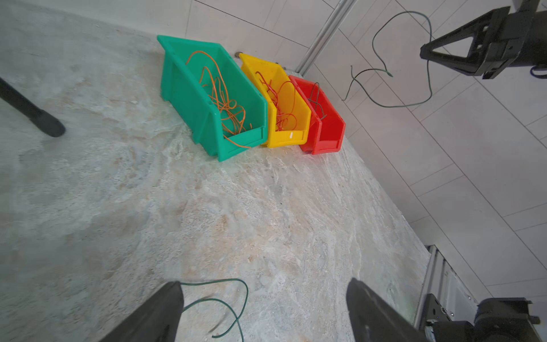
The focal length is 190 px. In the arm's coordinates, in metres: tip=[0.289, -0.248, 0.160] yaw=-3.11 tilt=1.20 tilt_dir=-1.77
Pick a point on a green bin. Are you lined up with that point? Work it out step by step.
Green bin: pixel (183, 90)
Spot straight below the gripper: (193, 316)
Error right in the image ~ -0.085 m
Error up in the image ~ 0.250 m
Image right, in the arm's axes = (cos(yaw), sin(yaw)) = (cos(-3.11), sin(-3.11)) = (-1.000, -0.032)
Image up, in the arm's axes = (-sin(yaw), cos(yaw)) = (0.032, -1.000)
Move = error right * image right + error up * image up = -0.085 * (-1.000, -0.032) + 0.250 * (0.032, -1.000) = (0.093, -0.247) m
New position = tip + move = (0.289, -0.248) + (0.093, -0.247) = (0.382, -0.495) m
Distance to move = sqrt(0.093**2 + (-0.247)**2) = 0.264 m
Lined up (within 0.02 m)? 0.264 >= 0.02, so no
